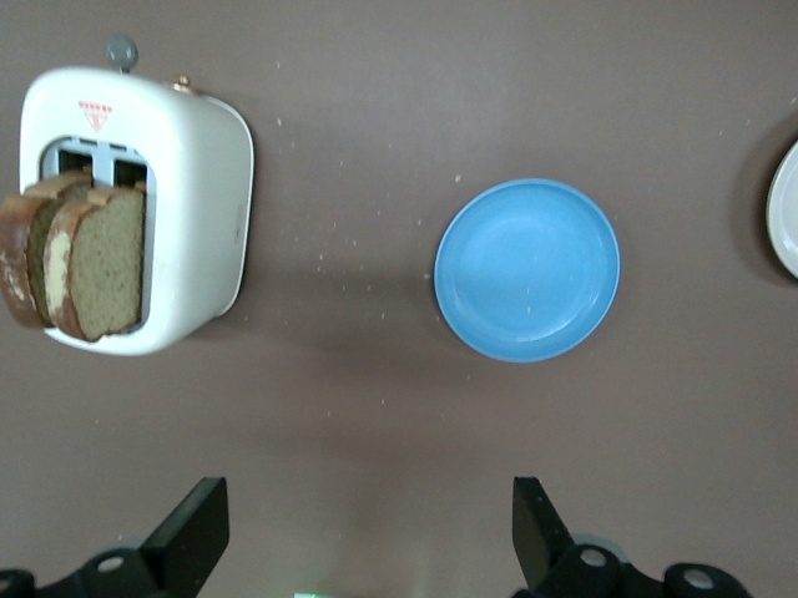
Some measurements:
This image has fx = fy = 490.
Which direction, right or left, do you sweep the white toaster @ (167, 136) to get it farther from the gripper, as the camera sees it?
1) right
2) left
2
Which way should the gripper move sideways to bump into the white toaster @ (167, 136), left or right, from the camera's view?
1) left
2) right
1
